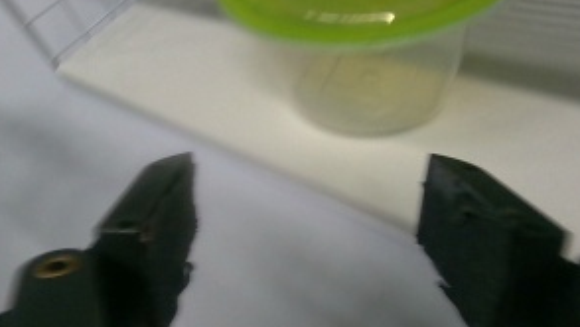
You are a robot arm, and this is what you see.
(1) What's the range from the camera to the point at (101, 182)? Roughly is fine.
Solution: 22 centimetres, roughly.
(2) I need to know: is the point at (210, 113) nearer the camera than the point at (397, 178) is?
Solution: nope
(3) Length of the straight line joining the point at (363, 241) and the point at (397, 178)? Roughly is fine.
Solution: Estimated: 3 centimetres.
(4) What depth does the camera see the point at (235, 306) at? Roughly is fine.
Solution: 16 centimetres, roughly.
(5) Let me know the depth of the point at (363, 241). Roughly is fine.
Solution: 17 centimetres from the camera.
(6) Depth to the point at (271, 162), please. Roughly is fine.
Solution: I'd estimate 19 centimetres.
